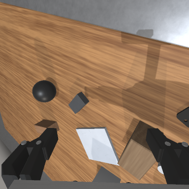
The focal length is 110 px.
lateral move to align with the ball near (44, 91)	left by 13.2 cm
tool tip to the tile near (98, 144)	16.5 cm
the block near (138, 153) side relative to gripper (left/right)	right
